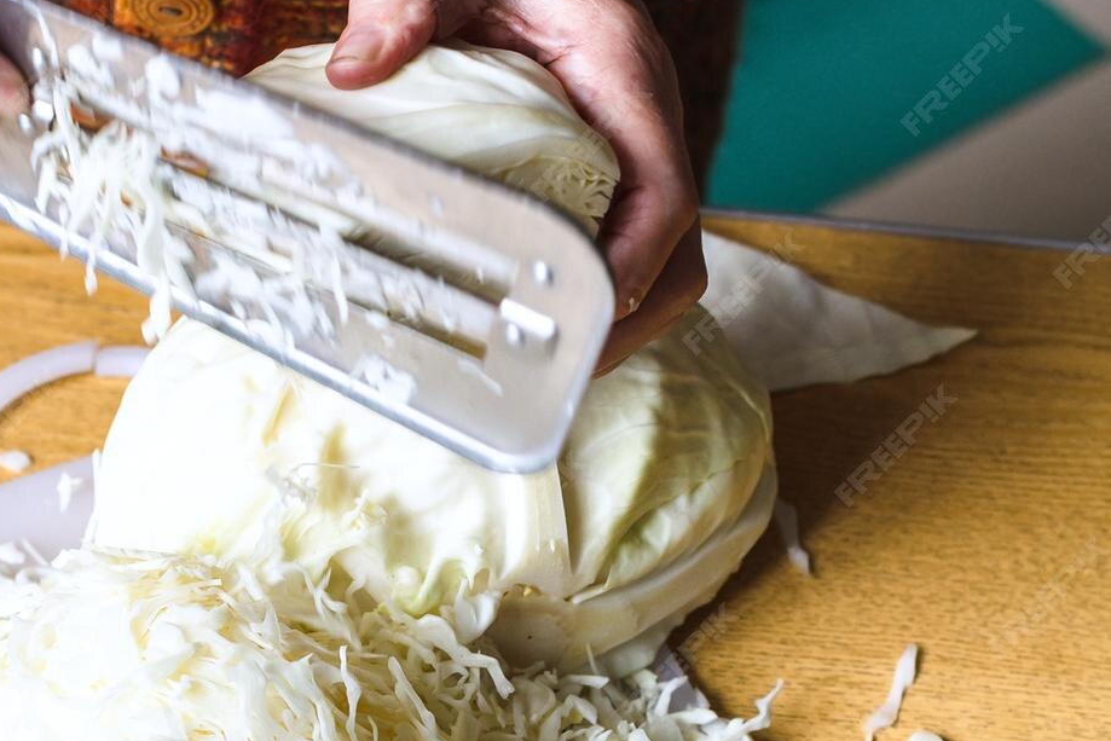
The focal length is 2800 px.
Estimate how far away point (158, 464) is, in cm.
76.8
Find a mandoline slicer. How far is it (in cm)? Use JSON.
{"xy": [284, 225], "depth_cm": 67.3}
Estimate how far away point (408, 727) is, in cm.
73.0
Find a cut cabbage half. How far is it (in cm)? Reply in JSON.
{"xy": [417, 493], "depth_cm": 74.8}
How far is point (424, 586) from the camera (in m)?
0.757
